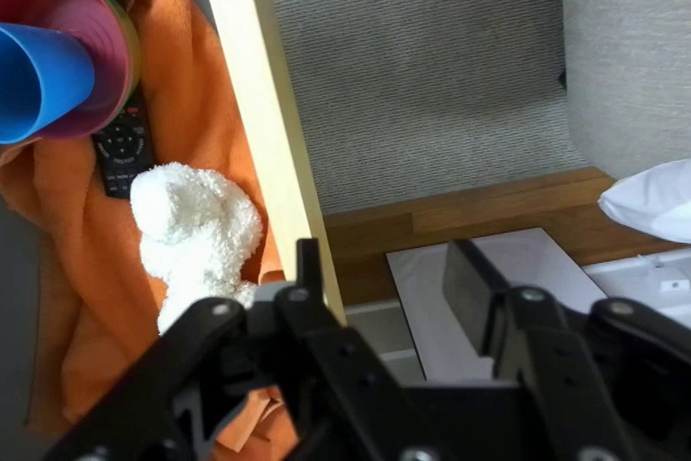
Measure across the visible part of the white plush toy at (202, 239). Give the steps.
Actual size ≈ 10.7 cm
Edges: (140, 255), (261, 225)
Size in the image = √((261 − 140)² + (255 − 225)²) = 125 px
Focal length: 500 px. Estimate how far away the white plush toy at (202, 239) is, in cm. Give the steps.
Depth = focal length × actual size / size in the image = 500 × 10.7 / 125 = 42.8 cm
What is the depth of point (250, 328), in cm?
12.0
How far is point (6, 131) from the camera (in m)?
0.342
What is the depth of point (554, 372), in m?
0.089
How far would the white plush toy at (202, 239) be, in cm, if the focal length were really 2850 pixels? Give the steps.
Depth = focal length × actual size / size in the image = 2850 × 10.7 / 125 = 244.0 cm
